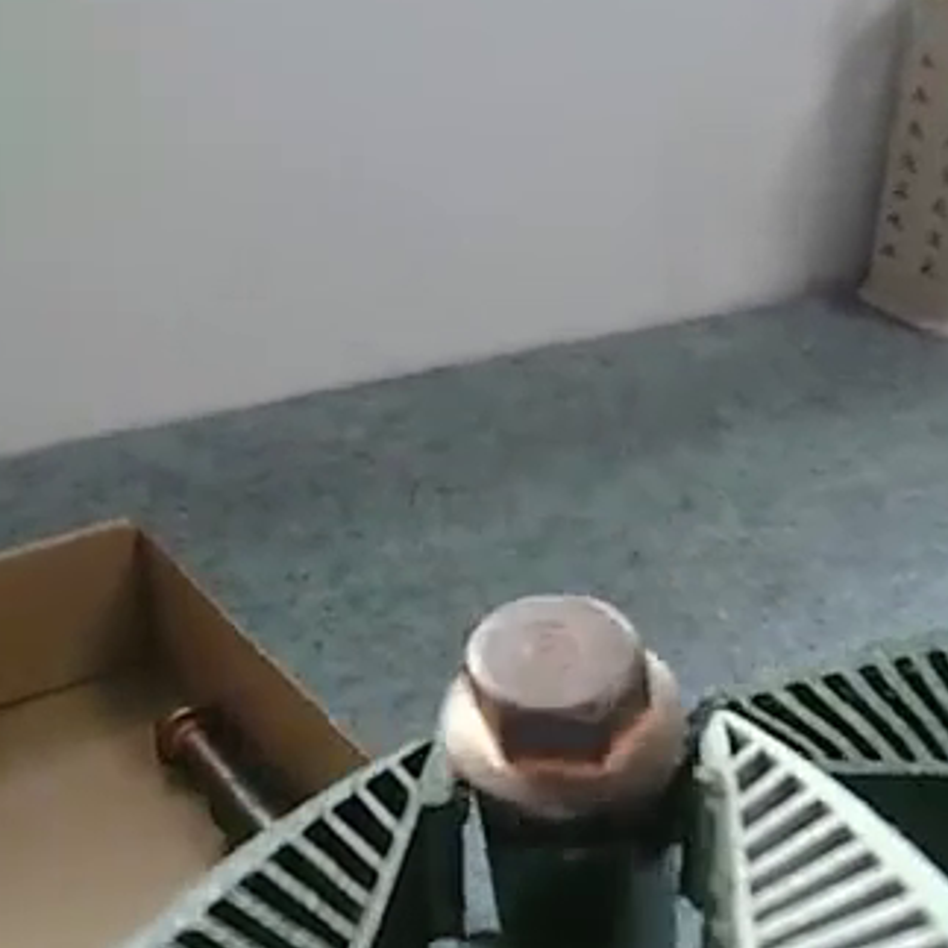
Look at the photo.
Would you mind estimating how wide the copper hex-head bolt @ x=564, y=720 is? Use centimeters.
2.2 centimeters

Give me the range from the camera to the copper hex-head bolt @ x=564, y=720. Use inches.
4.6 inches

